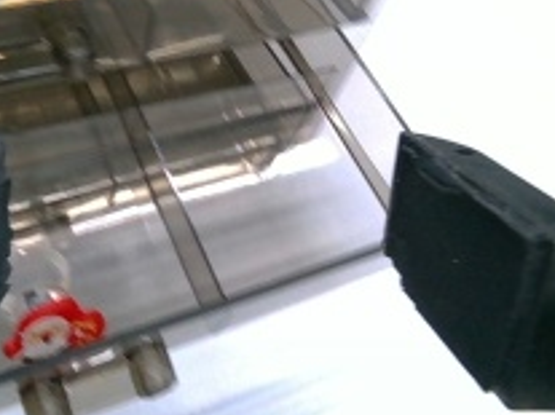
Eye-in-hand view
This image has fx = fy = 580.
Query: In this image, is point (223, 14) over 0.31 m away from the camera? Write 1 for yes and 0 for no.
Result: 0
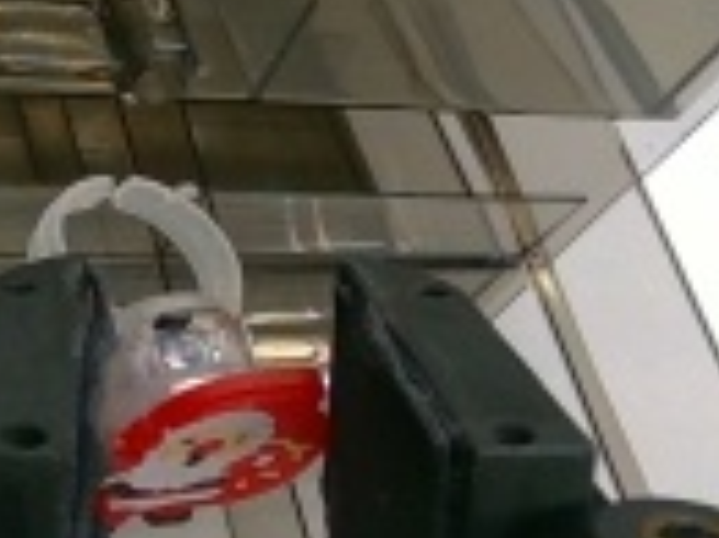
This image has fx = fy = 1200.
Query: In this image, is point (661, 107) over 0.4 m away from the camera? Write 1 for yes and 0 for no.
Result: 0
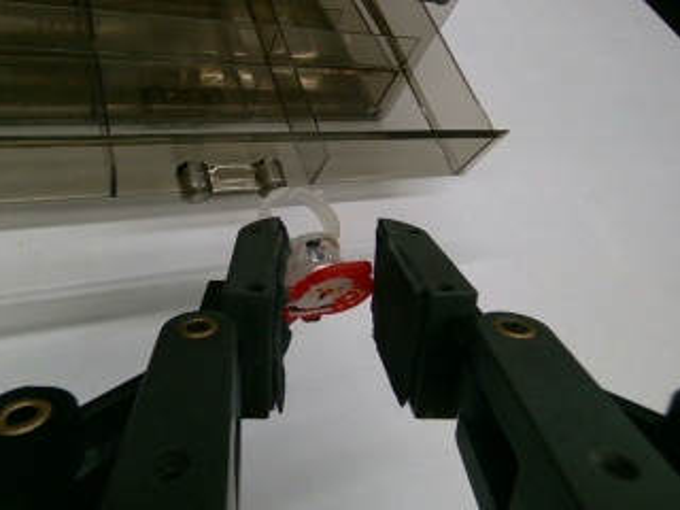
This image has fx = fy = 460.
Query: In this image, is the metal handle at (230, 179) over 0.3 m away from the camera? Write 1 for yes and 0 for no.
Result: 0
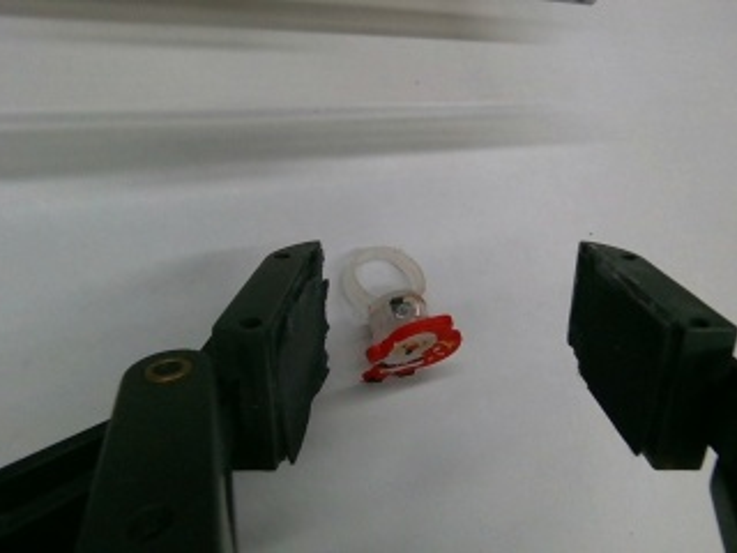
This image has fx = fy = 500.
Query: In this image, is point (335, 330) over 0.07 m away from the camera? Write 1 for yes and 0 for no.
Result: 1
